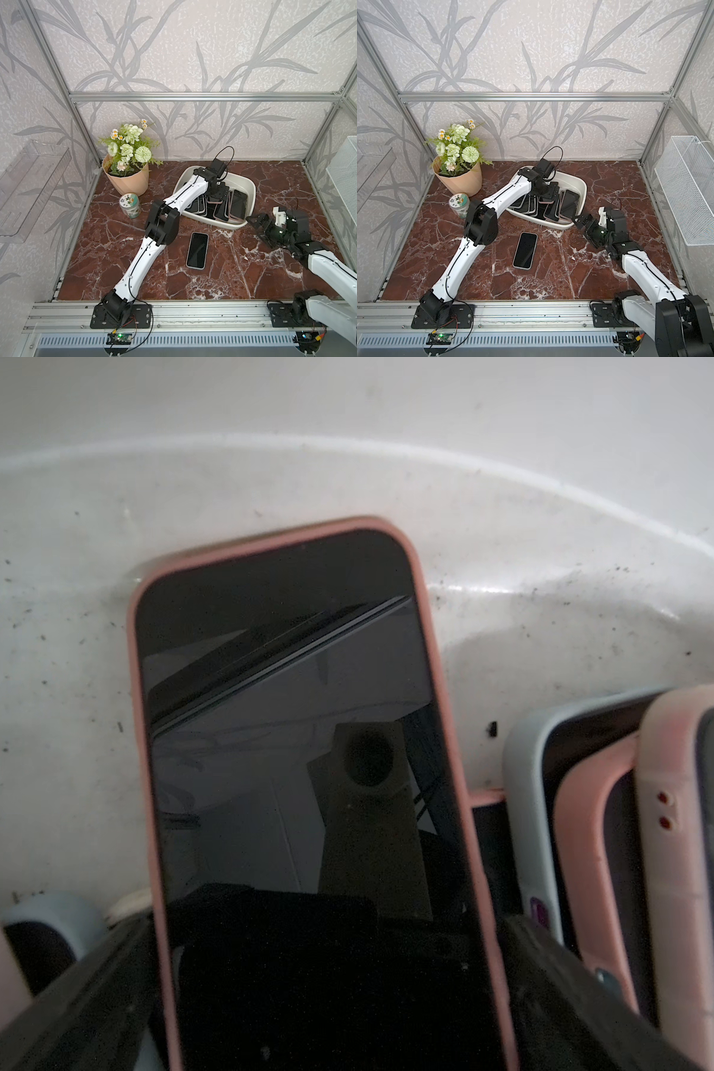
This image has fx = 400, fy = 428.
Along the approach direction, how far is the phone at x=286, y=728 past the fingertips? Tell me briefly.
1.9 cm along the approach axis.
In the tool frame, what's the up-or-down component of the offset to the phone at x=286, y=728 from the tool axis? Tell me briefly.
4.3 cm up in the wrist view.
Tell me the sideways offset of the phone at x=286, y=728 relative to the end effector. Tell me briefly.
Just about 0.9 cm left.
